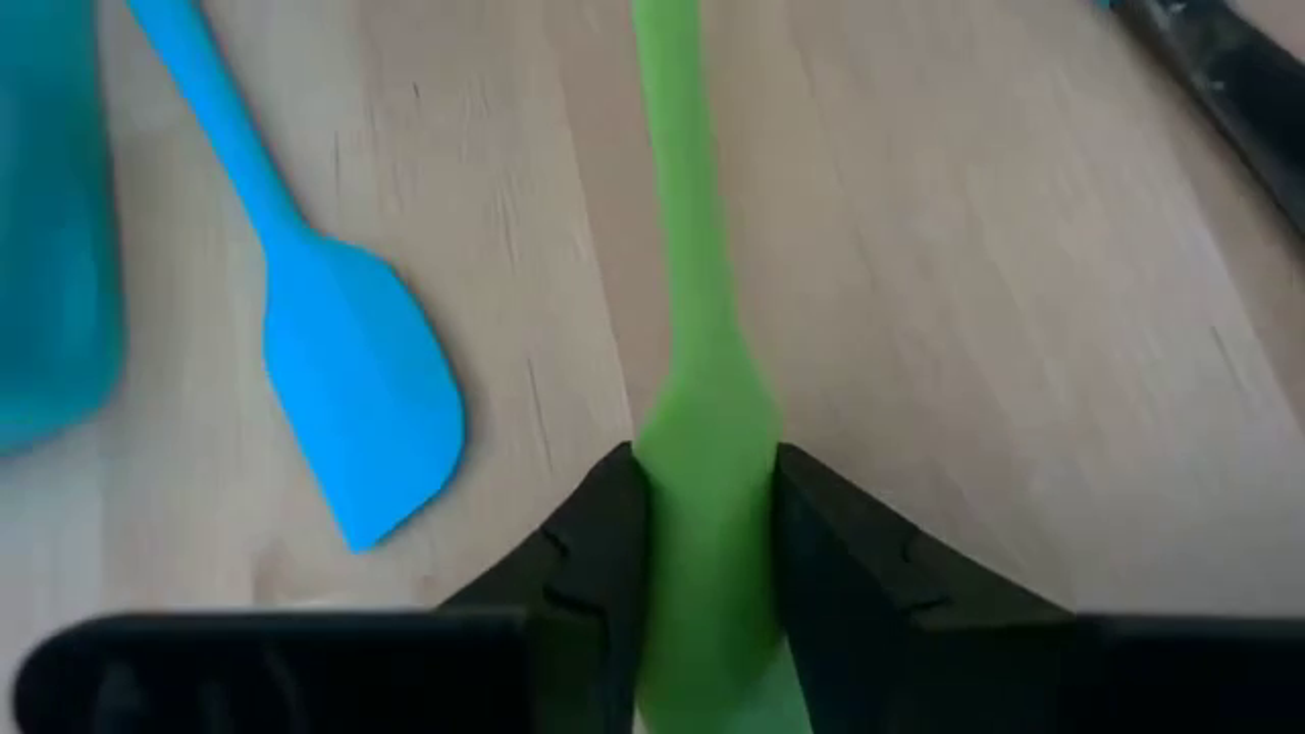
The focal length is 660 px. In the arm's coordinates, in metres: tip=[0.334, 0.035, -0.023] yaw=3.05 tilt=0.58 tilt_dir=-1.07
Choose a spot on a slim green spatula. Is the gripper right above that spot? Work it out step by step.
Slim green spatula: pixel (718, 682)
Spot straight below the gripper: (713, 477)
Offset right in the picture ≈ 0.004 m
Offset up in the picture ≈ -0.027 m
Picture right, in the arm's axes = (cos(yaw), sin(yaw)) = (cos(3.05), sin(3.05)) = (-0.996, 0.091)
Picture up, in the arm's axes = (-sin(yaw), cos(yaw)) = (-0.091, -0.996)
Move = offset right × picture right + offset up × picture up = 0.004 × (-0.996, 0.091) + (-0.027) × (-0.091, -0.996) = (-0.002, 0.027) m
Goal = tip + move = (0.334, 0.035) + (-0.002, 0.027) = (0.332, 0.062) m
Length of the move = √((-0.002)² + 0.027²) = 0.027 m
Lined up (within 0.02 m)? 0.027 ≥ 0.02, so no
